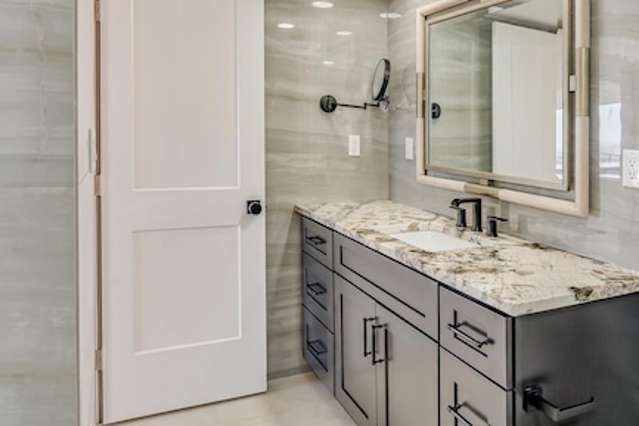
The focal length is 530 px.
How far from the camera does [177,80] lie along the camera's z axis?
2.57m

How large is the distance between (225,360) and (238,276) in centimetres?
42

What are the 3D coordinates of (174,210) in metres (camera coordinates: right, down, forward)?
(-0.68, -0.02, 2.61)

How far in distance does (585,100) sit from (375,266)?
0.98 meters

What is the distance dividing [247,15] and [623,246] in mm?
2006

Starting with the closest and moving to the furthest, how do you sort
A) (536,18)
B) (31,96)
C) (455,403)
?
(31,96), (455,403), (536,18)

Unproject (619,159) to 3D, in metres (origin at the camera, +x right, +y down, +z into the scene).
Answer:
(0.99, -0.17, 1.64)

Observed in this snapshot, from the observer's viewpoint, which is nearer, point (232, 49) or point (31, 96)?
point (31, 96)

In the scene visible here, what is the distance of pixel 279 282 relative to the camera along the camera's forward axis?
2.95 m

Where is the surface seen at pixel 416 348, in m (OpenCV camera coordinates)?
(0.34, 0.47, 1.81)

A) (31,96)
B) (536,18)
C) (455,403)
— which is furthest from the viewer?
(536,18)

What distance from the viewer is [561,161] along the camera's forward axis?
6.05 ft

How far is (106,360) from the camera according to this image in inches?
101

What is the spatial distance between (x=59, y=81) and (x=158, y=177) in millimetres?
2007

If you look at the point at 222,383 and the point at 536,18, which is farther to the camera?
the point at 222,383

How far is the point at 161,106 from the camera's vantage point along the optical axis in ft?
8.38

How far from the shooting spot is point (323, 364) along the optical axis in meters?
2.72

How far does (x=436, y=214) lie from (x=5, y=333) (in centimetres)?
226

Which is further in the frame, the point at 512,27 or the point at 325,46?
the point at 325,46

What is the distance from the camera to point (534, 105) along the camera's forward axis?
1.98 m

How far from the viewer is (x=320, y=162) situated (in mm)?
2966

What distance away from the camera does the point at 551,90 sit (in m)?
1.88

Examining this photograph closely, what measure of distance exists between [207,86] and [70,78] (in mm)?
2050
